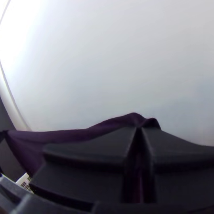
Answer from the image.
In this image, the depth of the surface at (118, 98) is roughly 45 cm.
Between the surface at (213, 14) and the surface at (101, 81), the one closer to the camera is the surface at (213, 14).
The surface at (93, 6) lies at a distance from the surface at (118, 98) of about 31 cm.
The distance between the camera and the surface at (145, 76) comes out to 37 cm.
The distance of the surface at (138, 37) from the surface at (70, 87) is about 34 cm.
